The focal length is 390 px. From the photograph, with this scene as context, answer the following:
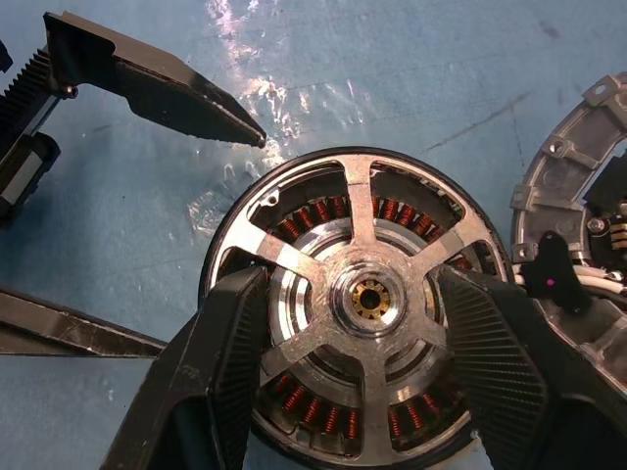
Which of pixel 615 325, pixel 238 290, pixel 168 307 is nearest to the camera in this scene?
pixel 238 290

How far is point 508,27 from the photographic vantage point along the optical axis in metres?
0.207

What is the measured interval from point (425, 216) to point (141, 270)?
0.114 metres

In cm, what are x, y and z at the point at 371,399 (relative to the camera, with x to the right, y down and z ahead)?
(1.6, 4.1, 9.7)

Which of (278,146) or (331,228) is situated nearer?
(331,228)

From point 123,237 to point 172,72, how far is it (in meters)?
0.074

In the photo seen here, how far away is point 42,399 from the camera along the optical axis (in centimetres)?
14.0

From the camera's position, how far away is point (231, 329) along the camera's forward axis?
0.237 ft

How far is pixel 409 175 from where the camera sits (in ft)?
0.353

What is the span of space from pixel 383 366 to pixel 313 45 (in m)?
0.165

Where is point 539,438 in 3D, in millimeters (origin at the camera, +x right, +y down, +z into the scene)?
(37, 33, 62)

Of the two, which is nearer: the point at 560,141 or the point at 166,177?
the point at 560,141

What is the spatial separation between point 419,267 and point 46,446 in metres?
0.143

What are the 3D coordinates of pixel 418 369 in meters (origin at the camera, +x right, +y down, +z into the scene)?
(0.030, 0.036, 0.103)

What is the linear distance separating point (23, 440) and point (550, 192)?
0.197m

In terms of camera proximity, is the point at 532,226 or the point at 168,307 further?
the point at 168,307

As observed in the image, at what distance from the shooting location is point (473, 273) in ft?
0.302

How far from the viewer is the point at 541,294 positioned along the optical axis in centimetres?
11.4

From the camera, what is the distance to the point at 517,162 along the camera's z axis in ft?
0.596

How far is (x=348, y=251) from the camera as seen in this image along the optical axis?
102mm

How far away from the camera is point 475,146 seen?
18.4 centimetres

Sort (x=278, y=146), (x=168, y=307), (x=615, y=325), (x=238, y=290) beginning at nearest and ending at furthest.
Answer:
(x=238, y=290) < (x=615, y=325) < (x=168, y=307) < (x=278, y=146)

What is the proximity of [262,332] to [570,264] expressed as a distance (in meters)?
0.091
